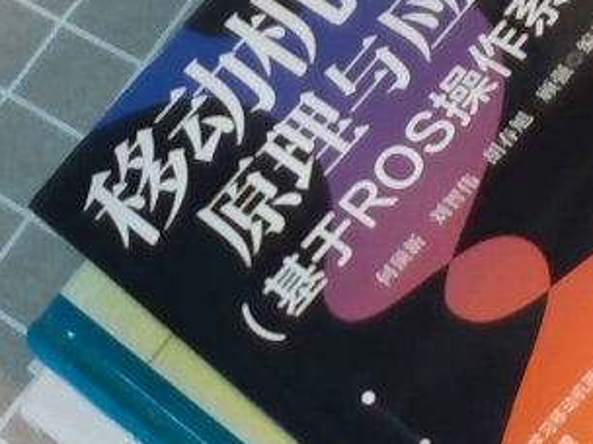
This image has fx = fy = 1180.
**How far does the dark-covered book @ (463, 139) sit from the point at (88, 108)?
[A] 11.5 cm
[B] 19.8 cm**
[B]

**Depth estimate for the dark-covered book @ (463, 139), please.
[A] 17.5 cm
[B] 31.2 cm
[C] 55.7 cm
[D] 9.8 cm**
[B]

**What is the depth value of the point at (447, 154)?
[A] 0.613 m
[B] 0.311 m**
[B]

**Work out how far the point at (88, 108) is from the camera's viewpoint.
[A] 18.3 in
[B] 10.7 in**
[A]

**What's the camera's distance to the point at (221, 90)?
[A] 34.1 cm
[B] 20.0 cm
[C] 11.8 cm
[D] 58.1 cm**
[A]

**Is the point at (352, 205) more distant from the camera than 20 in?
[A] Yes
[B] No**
[B]

